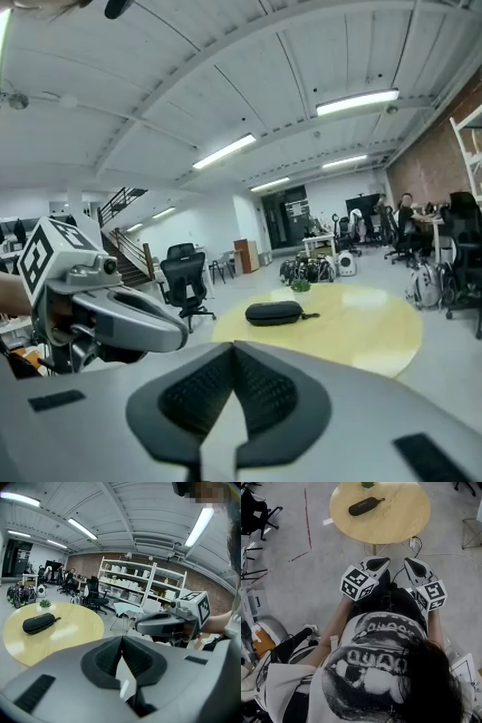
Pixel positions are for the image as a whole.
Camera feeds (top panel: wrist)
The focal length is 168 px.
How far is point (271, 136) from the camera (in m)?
2.623
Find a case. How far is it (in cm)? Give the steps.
Location: (276, 311)
Endpoints: (245, 315), (303, 311)
Span in pixels = √((303 − 245)² + (315 − 311)²) = 58 px
Actual span ≈ 16.3 cm
Depth = focal length × actual span / span in pixels = 168 × 16.3 / 58 = 47.2 cm
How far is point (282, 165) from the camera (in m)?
4.248
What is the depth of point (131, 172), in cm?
298.3
